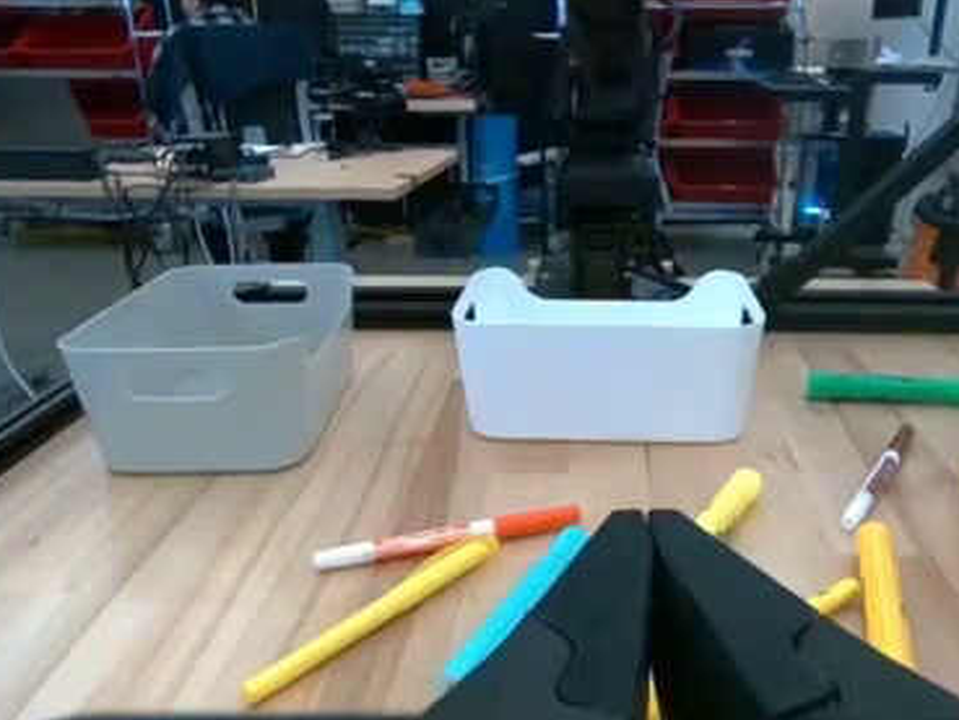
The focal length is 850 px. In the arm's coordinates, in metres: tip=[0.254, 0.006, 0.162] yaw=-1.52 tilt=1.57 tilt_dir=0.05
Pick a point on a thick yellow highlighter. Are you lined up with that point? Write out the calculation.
Thick yellow highlighter: at (877, 565)
Spot straight below the gripper: below the image
Gap right in the image ~ 0.132 m
Gap up in the image ~ 0.246 m
Image right, in the arm's axes = (cos(yaw), sin(yaw)) = (cos(-1.52), sin(-1.52)) = (0.051, -0.999)
Image up, in the arm's axes = (-sin(yaw), cos(yaw)) = (0.999, 0.051)
Move = gap right * image right + gap up * image up = 0.132 * (0.051, -0.999) + 0.246 * (0.999, 0.051) = (0.252, -0.119) m
Goal = tip + move = (0.254, 0.006) + (0.252, -0.119) = (0.506, -0.113) m
Length of the move = sqrt(0.252**2 + (-0.119)**2) = 0.279 m
Lined up (within 0.02 m)? 0.279 >= 0.02, so no
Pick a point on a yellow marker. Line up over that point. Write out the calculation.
Yellow marker: at (461, 557)
Spot straight below the gripper: below the image
Gap right in the image ~ -0.064 m
Gap up in the image ~ 0.262 m
Image right, in the arm's axes = (cos(yaw), sin(yaw)) = (cos(-1.52), sin(-1.52)) = (0.051, -0.999)
Image up, in the arm's axes = (-sin(yaw), cos(yaw)) = (0.999, 0.051)
Move = gap right * image right + gap up * image up = -0.064 * (0.051, -0.999) + 0.262 * (0.999, 0.051) = (0.258, 0.077) m
Goal = tip + move = (0.254, 0.006) + (0.258, 0.077) = (0.512, 0.083) m
Length of the move = sqrt(0.258**2 + 0.077**2) = 0.269 m
Already lined up (within 0.02 m)? 0.269 >= 0.02, so no
